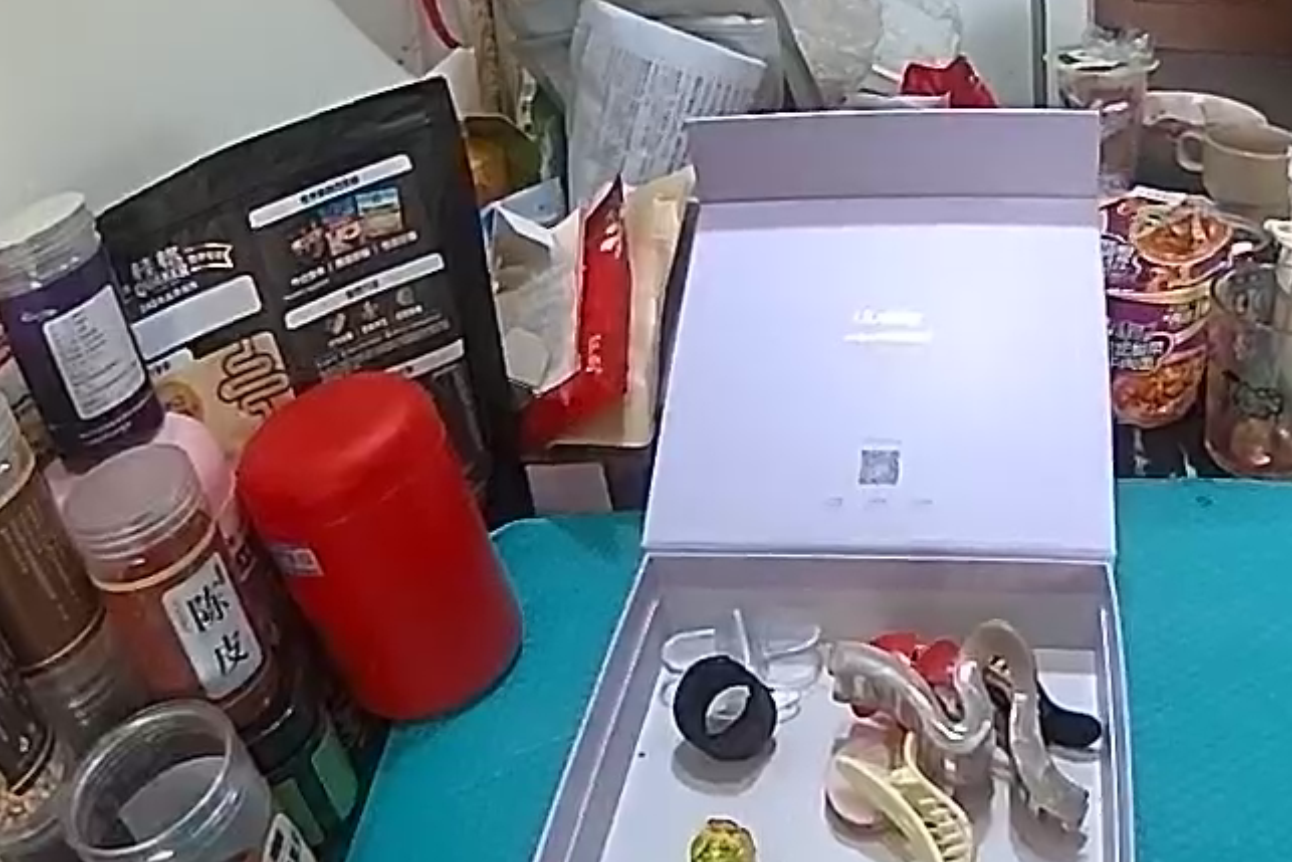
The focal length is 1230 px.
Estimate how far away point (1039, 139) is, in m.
0.610
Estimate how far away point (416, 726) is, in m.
0.597
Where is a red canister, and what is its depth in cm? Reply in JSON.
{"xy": [360, 505], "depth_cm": 52.1}
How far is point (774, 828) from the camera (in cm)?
52.0
